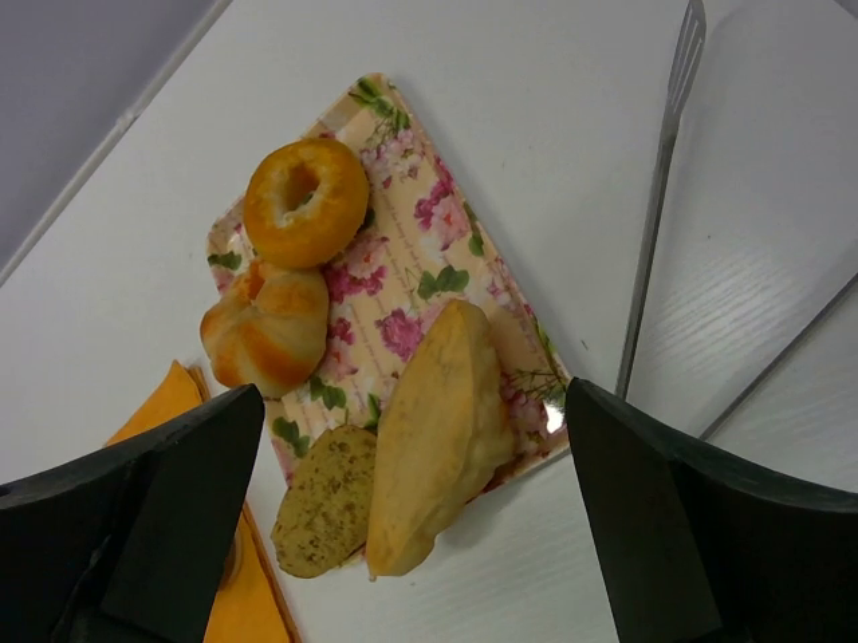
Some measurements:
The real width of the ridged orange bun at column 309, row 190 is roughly 8.3 centimeters.
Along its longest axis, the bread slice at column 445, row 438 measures 12.4 centimeters.
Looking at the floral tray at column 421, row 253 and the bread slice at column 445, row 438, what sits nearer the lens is the bread slice.
